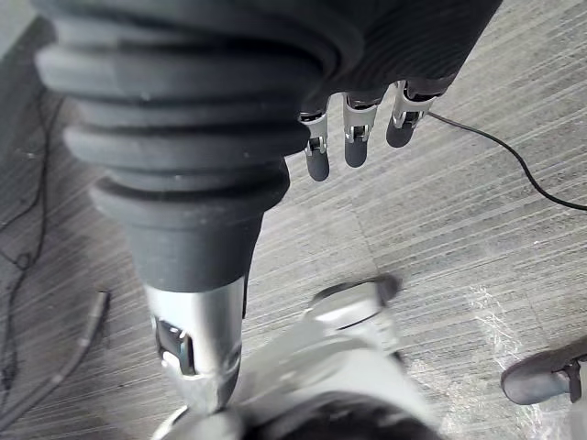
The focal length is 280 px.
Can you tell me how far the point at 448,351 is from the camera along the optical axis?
1.799 feet

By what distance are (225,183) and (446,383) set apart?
0.666m

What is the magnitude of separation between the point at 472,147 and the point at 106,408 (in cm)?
119.1

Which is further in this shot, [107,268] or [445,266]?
[107,268]

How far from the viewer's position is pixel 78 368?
0.900 m

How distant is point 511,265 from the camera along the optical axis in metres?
0.517

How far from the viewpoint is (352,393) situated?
0.153 metres

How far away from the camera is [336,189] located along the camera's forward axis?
2.036 ft

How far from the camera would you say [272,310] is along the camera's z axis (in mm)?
664

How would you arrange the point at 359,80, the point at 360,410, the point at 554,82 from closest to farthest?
the point at 359,80, the point at 360,410, the point at 554,82

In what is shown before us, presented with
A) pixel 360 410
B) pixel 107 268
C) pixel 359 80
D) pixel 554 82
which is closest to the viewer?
pixel 359 80

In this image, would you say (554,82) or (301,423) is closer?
(301,423)

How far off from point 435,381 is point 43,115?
1.517 meters

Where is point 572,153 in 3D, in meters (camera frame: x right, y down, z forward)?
(0.493, -0.135, 0.470)

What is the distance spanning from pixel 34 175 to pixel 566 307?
1.602m

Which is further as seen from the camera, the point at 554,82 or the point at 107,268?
the point at 107,268

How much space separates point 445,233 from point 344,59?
565 mm

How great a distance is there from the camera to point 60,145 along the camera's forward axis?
3.261ft

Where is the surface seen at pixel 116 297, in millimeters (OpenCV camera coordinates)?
(-519, 202, 846)

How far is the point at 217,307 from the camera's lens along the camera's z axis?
0.067 m

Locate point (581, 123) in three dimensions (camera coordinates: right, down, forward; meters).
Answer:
(0.508, -0.187, 0.466)

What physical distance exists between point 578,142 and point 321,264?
1.663 feet

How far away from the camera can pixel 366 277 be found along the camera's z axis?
0.589 metres
